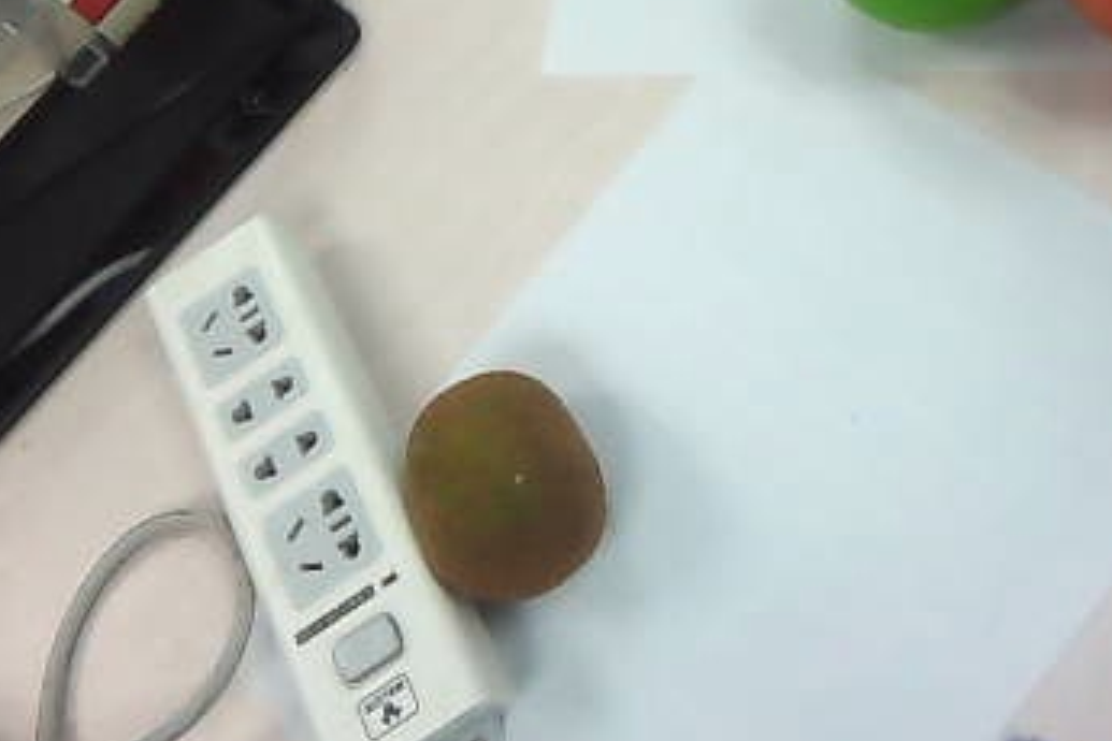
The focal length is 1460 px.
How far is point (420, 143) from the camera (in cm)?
56.3
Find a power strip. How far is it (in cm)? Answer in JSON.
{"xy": [394, 665], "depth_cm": 44.5}
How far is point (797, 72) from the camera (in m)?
0.518
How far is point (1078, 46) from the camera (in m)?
0.484
